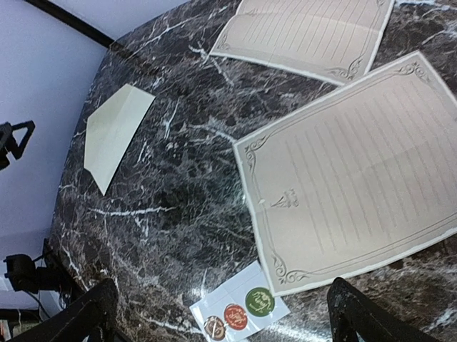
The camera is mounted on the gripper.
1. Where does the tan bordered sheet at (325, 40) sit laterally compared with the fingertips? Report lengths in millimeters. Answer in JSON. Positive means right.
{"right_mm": 129}
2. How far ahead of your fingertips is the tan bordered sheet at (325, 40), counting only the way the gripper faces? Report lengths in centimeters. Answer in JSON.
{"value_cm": 24.2}
